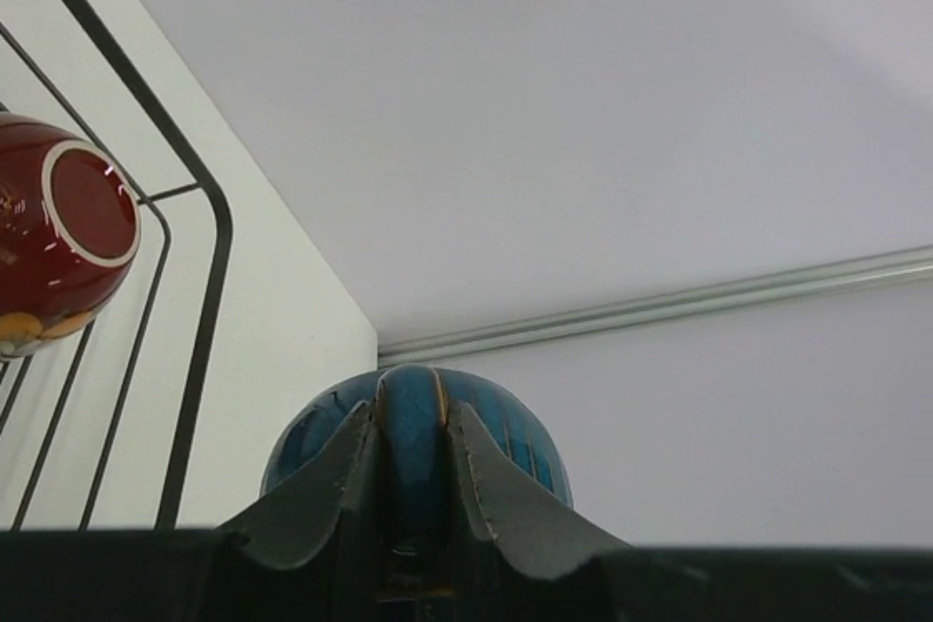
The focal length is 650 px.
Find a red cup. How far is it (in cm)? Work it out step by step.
Location: (37, 230)
Endpoints: (11, 358), (13, 115)
Span in pixels = sqrt((13 - 11)**2 + (358 - 115)**2) = 243 px
Real span ~ 10.3 cm
Depth = focal length * real span / span in pixels = 650 * 10.3 / 243 = 27.6 cm
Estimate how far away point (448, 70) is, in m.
0.582
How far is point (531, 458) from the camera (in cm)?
15.5
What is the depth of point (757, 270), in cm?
85.3
